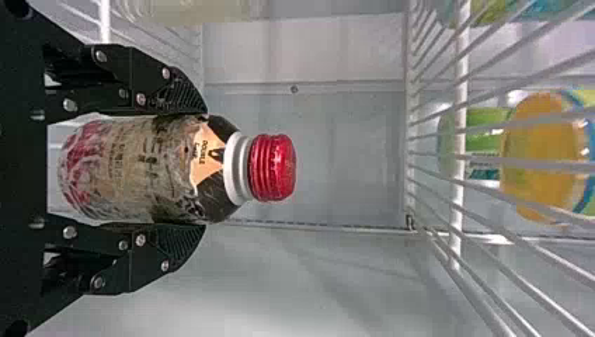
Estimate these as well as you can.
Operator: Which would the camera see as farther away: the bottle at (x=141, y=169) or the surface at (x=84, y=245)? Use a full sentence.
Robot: Looking at the bottle at (x=141, y=169) and the surface at (x=84, y=245), the one further back is the bottle at (x=141, y=169).
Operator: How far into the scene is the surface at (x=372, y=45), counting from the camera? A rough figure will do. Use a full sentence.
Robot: From the viewpoint of this photo, the surface at (x=372, y=45) is 39 centimetres away.
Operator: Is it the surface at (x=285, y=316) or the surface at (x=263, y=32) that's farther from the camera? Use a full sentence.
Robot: For the surface at (x=285, y=316) versus the surface at (x=263, y=32), the deeper object is the surface at (x=263, y=32).
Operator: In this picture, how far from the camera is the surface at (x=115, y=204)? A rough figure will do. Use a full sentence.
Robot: The camera sees the surface at (x=115, y=204) at a depth of 17 centimetres.
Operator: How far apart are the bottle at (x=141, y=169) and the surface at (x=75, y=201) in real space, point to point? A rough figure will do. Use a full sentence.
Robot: The segment joining the bottle at (x=141, y=169) and the surface at (x=75, y=201) has a length of 5 centimetres.
